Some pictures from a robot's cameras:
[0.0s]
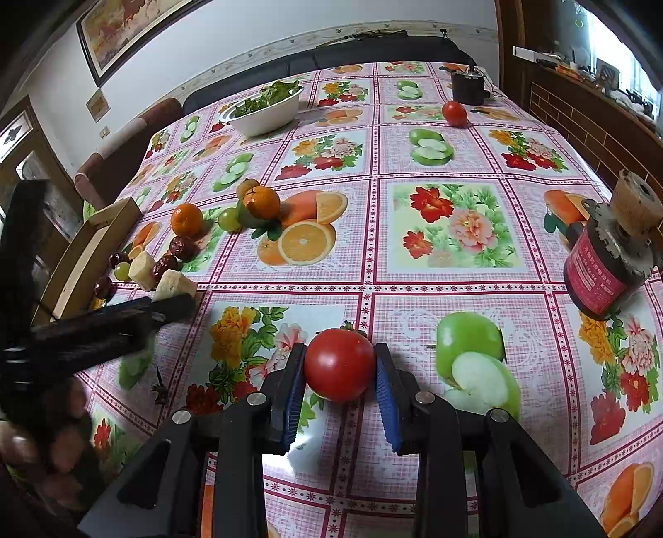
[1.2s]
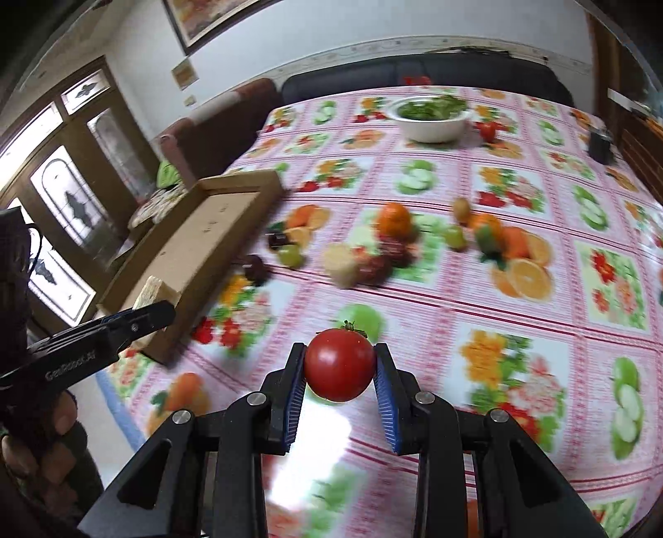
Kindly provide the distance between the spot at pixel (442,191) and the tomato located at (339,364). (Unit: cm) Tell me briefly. I'd say 25.8 centimetres.
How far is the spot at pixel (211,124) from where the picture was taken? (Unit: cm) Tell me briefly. About 114.6 centimetres.
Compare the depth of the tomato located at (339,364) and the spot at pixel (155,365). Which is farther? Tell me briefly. It's the spot at pixel (155,365).
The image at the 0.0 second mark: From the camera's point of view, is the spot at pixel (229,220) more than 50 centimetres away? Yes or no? No.
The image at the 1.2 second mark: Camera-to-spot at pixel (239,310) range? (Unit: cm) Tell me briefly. That's 24.4 centimetres.
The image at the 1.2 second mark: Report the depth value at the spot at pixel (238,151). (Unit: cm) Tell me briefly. I'd estimate 136.0 centimetres.
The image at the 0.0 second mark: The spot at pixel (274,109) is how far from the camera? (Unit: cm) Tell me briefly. That's 30.4 centimetres.
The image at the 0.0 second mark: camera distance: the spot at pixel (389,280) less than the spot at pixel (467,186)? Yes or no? Yes.
